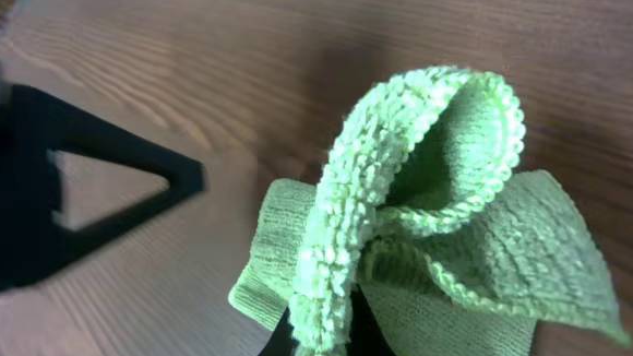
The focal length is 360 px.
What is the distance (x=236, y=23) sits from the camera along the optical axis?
33.7cm

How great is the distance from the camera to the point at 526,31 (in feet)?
0.724

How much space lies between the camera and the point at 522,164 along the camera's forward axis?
19.7 centimetres

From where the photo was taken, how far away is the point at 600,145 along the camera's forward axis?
184 millimetres

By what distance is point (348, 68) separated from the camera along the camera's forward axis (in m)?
0.267

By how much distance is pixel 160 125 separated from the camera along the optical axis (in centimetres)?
33.3

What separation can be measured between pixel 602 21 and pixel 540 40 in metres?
0.033

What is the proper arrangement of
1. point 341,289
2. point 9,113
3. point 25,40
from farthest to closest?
point 25,40 → point 9,113 → point 341,289

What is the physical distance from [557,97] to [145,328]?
0.318 meters

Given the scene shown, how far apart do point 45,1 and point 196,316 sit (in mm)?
554

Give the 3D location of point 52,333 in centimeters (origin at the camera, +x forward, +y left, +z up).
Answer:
(30.3, 22.4, -13.2)

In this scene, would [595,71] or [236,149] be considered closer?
[595,71]

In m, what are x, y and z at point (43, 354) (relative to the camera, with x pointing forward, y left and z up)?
(0.301, 0.229, -0.148)

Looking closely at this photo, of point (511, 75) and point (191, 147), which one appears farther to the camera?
point (191, 147)

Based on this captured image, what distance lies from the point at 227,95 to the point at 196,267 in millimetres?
145

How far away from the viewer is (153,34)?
1.270 feet

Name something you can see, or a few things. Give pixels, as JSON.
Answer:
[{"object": "cloth", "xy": [437, 200]}]

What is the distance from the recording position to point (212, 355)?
0.777 feet
